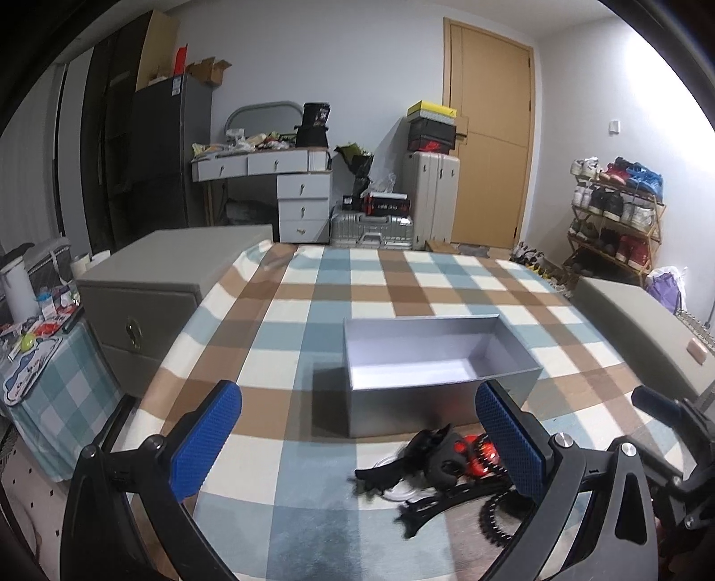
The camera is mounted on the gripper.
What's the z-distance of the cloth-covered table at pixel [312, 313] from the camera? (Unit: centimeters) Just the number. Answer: 40.1
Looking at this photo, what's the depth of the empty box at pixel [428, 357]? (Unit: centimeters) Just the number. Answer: 31.0
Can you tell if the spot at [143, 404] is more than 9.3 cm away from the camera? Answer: yes
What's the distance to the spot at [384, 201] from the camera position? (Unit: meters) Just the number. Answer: 1.463
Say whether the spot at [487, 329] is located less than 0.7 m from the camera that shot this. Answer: yes
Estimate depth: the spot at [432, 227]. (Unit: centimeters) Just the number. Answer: 171.7
